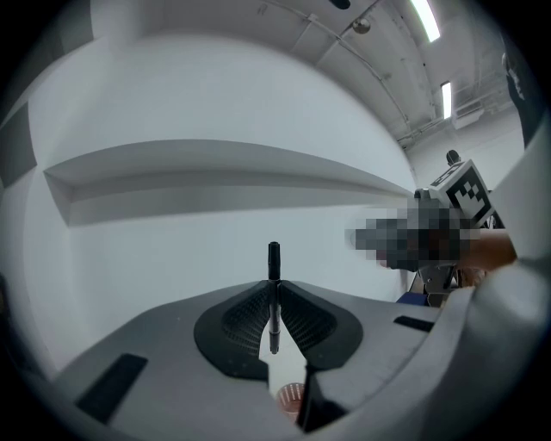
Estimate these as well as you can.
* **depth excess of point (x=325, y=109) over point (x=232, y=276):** 17.4 centimetres
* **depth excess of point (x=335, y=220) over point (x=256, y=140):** 32.6 centimetres
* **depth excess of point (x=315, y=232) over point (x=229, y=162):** 18.4 centimetres
